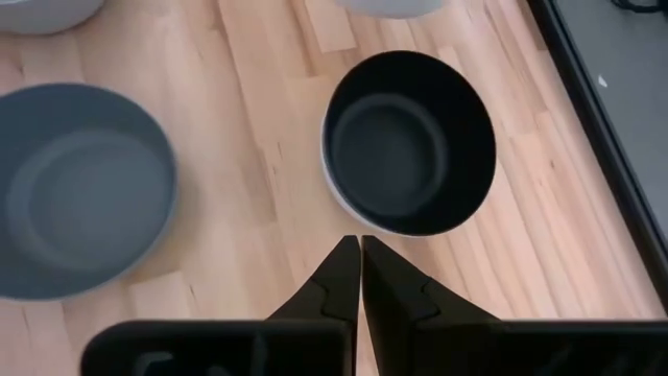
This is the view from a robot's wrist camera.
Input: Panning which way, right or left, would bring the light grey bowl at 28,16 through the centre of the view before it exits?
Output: left
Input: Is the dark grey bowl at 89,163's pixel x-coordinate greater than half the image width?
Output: no
